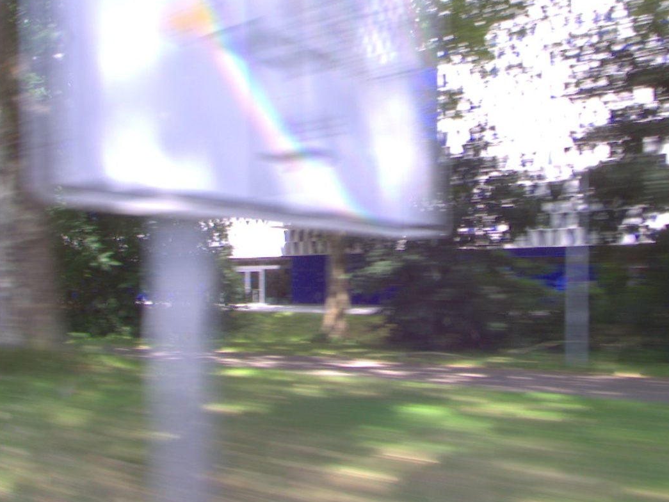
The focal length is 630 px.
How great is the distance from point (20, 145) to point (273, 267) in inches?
1261

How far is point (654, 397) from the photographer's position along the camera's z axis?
879cm

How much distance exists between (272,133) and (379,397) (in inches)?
174

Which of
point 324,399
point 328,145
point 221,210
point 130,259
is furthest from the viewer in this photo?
point 130,259

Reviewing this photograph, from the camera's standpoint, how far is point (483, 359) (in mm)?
15250

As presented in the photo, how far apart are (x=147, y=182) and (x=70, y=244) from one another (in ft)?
93.8

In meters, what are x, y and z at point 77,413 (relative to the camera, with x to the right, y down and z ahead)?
(-2.58, 1.58, 6.46)

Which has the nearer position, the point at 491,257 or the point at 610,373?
the point at 610,373

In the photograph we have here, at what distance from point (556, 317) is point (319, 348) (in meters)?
7.36

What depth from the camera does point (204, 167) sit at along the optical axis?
369cm

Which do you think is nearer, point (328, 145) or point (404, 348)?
point (328, 145)

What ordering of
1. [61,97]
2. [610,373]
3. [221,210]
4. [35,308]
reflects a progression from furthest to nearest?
1. [610,373]
2. [35,308]
3. [221,210]
4. [61,97]

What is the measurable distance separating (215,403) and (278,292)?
149ft

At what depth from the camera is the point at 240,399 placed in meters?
7.04

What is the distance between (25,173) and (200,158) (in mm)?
6928

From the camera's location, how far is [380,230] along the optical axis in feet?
16.3

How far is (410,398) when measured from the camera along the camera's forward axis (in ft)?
24.5

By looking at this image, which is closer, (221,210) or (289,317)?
(221,210)

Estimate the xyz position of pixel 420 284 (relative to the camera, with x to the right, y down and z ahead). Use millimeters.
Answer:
(2386, 894, 17127)

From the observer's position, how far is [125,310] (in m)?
26.7

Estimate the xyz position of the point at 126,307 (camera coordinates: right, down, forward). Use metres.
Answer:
(-8.58, 2.26, 26.70)

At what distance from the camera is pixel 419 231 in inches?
211

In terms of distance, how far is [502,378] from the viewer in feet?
36.8
